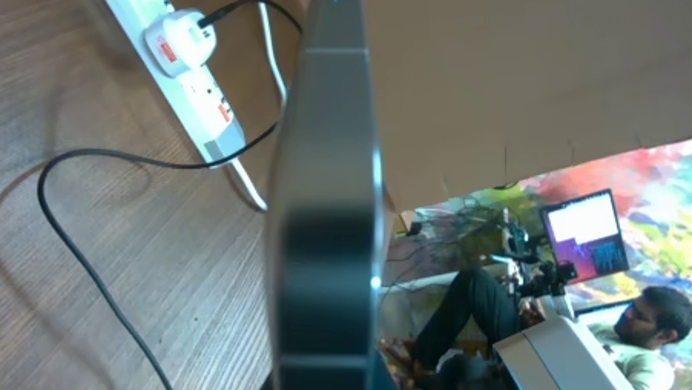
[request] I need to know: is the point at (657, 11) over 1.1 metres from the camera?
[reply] Nope
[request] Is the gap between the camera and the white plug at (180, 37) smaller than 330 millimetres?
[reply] Nope
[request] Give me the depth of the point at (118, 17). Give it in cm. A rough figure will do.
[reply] Around 44 centimetres
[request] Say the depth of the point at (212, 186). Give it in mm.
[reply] Around 506 millimetres
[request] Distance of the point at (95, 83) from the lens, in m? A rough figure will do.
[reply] Around 0.40 metres
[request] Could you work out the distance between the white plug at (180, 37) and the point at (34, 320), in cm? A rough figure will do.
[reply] Around 25 centimetres
